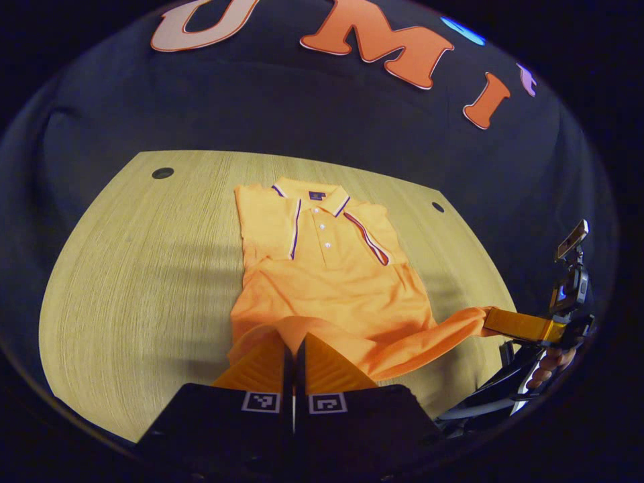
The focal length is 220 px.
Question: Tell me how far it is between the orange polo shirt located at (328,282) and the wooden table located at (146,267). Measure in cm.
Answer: 28.2 centimetres

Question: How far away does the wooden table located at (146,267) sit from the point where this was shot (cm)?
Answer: 23.7 centimetres

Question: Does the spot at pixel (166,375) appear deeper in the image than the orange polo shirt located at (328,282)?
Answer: no

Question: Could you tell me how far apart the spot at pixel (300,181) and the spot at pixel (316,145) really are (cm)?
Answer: 16.7 centimetres

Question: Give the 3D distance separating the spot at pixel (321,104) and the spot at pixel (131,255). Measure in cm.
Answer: 54.9 centimetres

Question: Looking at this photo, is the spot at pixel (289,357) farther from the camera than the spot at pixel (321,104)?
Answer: no

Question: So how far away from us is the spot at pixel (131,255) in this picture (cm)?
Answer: 23.9 centimetres

